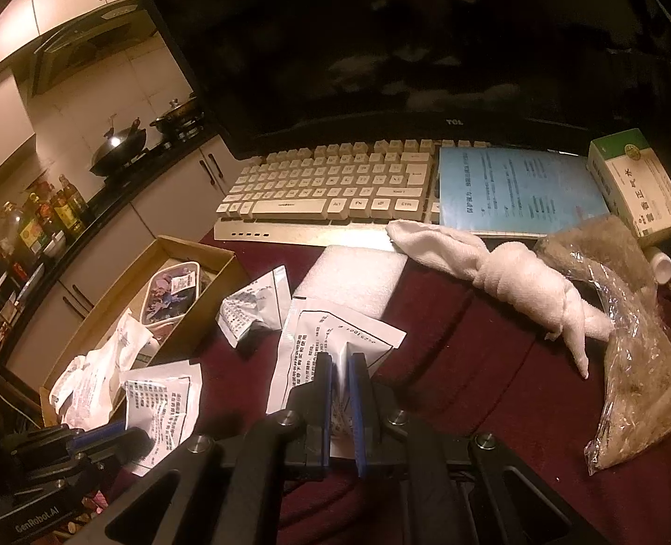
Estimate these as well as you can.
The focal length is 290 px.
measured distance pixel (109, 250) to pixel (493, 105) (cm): 111.6
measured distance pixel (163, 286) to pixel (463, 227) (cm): 30.7
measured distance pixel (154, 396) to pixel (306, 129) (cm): 35.9
